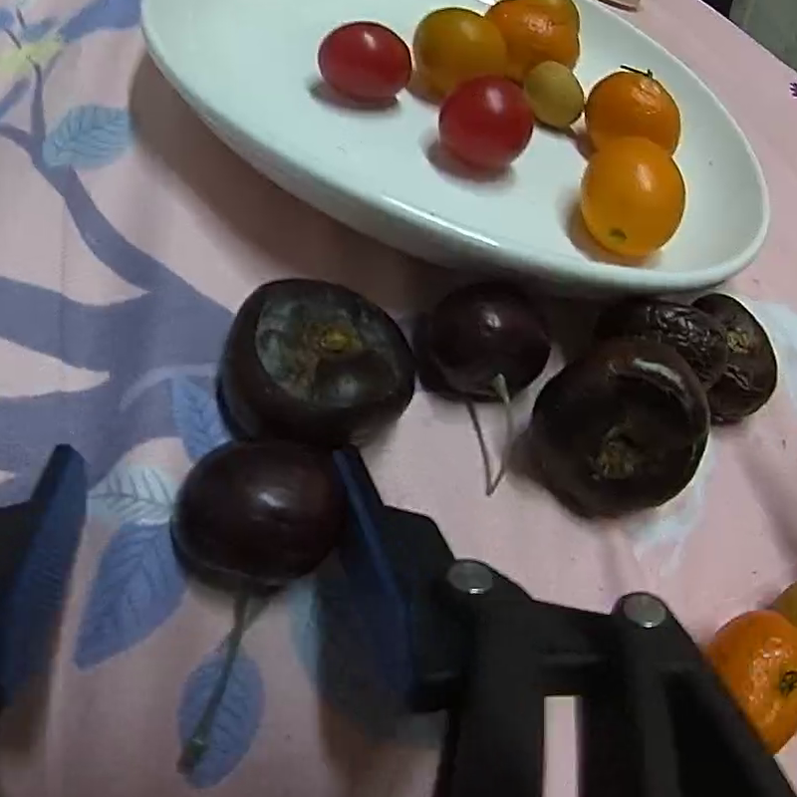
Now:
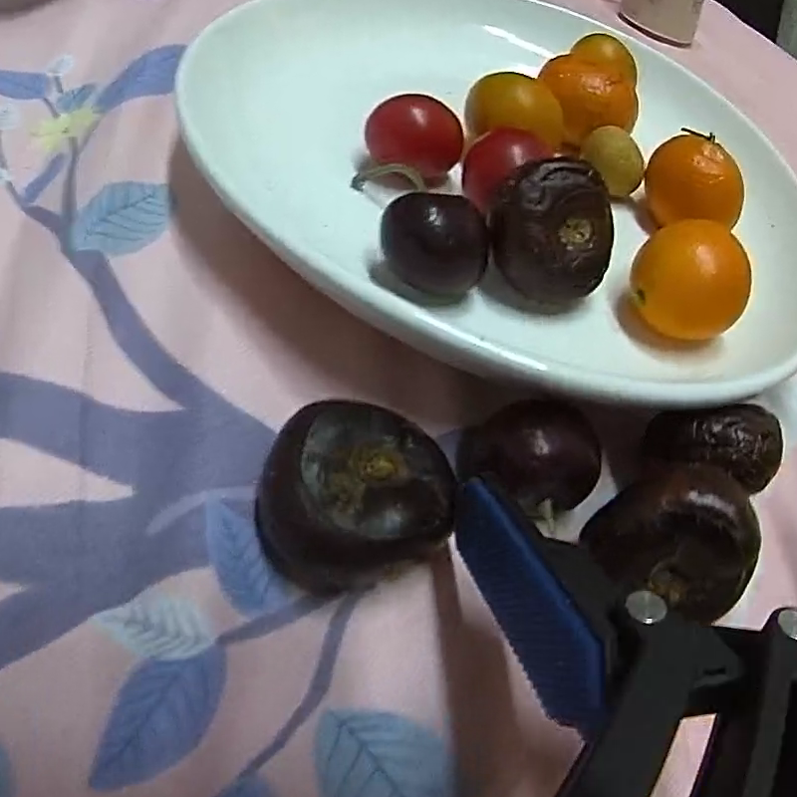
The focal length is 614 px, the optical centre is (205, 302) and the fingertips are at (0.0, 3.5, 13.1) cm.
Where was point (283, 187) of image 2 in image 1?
[242, 97]
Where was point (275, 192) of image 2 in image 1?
[235, 99]
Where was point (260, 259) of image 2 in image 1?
[221, 160]
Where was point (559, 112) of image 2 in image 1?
[503, 46]
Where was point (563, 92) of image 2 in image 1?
[507, 30]
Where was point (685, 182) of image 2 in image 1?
[623, 111]
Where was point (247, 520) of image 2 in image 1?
[210, 395]
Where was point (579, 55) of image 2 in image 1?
[524, 0]
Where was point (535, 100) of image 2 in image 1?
[481, 34]
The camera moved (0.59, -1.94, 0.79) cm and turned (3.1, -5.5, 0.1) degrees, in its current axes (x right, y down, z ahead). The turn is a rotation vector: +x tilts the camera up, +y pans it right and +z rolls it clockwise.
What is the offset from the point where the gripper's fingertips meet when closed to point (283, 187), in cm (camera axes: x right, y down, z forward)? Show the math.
In image 1: (242, 97)
Lens distortion: too large to triangulate
Depth by eye ≈ 18.9 cm
Right of the camera = (x - centre x) * depth / focal length = (283 - 205) * 18.9 / 614 = 2.4 cm
Down from the camera = (y - centre y) * depth / focal length = (187 - 302) * 18.9 / 614 = -3.5 cm
Offset = (right, down, depth) - fingertips = (2.4, -3.5, 18.9) - (0.0, 3.5, 13.1) = (2.4, -7.0, 5.8) cm
Is that point where the fingertips would close? no
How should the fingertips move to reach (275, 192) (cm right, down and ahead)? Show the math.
In image 1: (235, 99)
Lens distortion: too large to triangulate
Depth by eye ≈ 18.3 cm
Right of the camera = (x - centre x) * depth / focal length = (275 - 205) * 18.3 / 614 = 2.1 cm
Down from the camera = (y - centre y) * depth / focal length = (192 - 302) * 18.3 / 614 = -3.3 cm
Offset = (right, down, depth) - fingertips = (2.1, -3.3, 18.3) - (0.0, 3.5, 13.1) = (2.1, -6.8, 5.2) cm
Is that point where the fingertips would close? no
